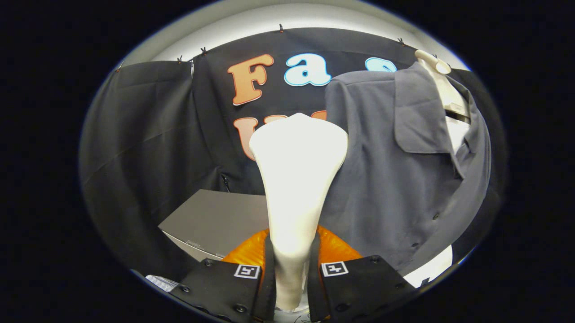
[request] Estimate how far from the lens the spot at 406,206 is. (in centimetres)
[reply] 14.0 centimetres
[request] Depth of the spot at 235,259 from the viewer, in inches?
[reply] 2.8 inches
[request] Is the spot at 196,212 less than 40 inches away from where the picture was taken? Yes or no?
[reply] yes
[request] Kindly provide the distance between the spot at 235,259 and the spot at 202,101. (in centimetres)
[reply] 93.9 centimetres
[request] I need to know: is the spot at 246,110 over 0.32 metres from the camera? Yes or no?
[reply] yes
